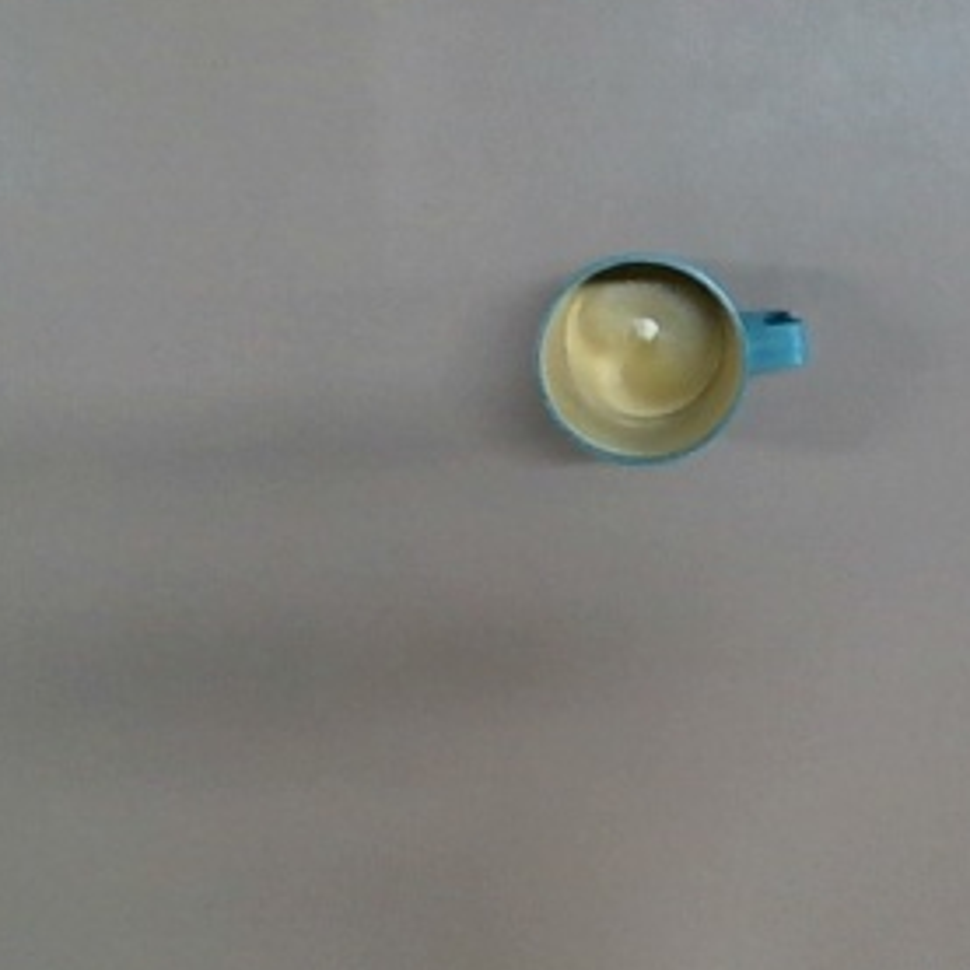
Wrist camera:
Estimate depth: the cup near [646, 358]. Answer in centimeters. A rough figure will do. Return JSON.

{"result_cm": 61}

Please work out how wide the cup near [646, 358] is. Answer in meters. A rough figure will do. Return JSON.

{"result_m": 0.09}

